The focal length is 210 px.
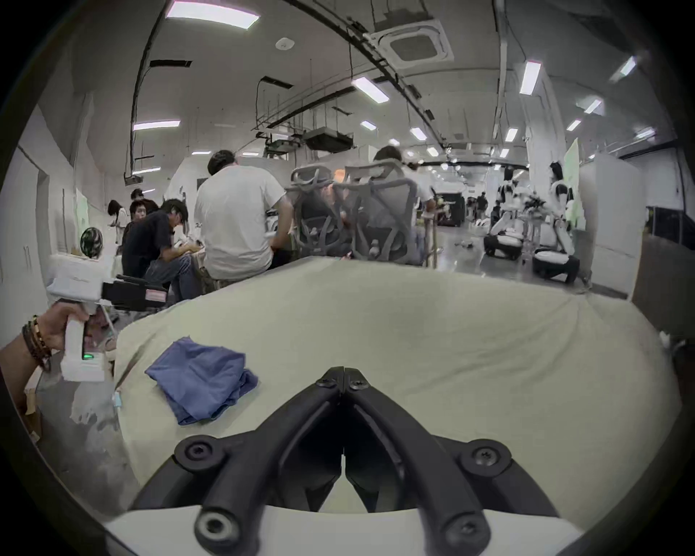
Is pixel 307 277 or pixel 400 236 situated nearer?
pixel 307 277

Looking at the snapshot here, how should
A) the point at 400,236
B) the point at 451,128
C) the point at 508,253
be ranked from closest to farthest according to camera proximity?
the point at 400,236
the point at 508,253
the point at 451,128

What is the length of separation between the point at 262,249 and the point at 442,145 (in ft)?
26.936

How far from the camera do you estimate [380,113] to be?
18.135 feet

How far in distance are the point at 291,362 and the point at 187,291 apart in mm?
1493

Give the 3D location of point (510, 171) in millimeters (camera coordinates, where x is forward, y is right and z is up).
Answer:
(2425, 2728, 1796)

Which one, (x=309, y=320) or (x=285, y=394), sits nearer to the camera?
(x=285, y=394)

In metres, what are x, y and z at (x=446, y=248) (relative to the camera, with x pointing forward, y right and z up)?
(3.657, 1.897, 0.567)

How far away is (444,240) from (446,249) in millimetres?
934

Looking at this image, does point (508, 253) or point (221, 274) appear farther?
point (508, 253)

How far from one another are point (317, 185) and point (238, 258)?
82.0 cm

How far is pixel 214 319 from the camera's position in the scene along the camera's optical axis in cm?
58.7

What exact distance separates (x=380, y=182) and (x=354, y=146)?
23.113 feet

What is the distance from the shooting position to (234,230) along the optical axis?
0.920 metres

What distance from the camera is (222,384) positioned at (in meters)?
0.294

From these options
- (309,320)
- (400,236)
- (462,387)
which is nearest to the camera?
(462,387)

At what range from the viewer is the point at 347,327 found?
0.535 m

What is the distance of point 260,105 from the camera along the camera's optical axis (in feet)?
16.238

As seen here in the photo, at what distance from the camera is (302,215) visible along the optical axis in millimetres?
1633

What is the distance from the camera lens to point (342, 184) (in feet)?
3.831

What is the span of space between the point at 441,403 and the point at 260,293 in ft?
2.432

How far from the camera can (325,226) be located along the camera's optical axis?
157.2 centimetres

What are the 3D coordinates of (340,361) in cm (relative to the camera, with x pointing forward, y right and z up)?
(40.6, -1.5, -17.4)
